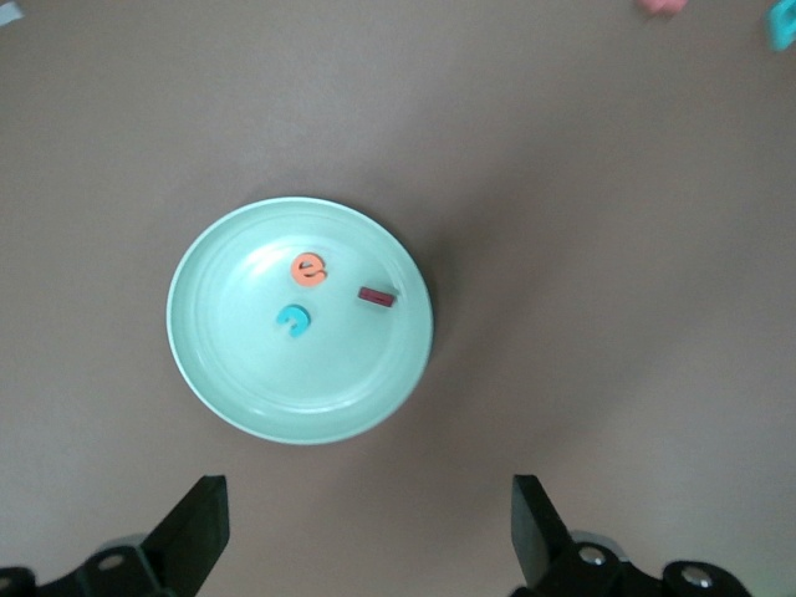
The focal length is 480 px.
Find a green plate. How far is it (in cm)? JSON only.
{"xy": [289, 382], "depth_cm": 39.4}
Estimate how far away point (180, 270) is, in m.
0.344
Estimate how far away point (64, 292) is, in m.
0.367
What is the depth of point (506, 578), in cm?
47.5
